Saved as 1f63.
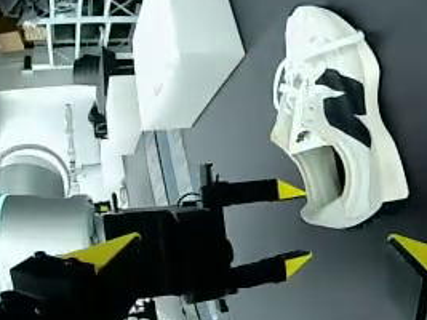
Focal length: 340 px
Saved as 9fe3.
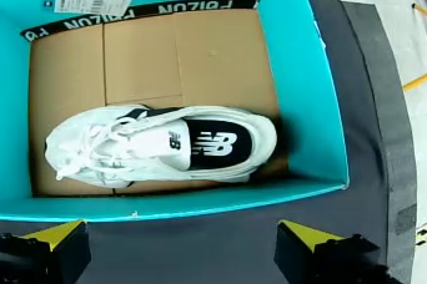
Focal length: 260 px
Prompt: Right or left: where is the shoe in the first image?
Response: right

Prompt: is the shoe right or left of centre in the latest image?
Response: left

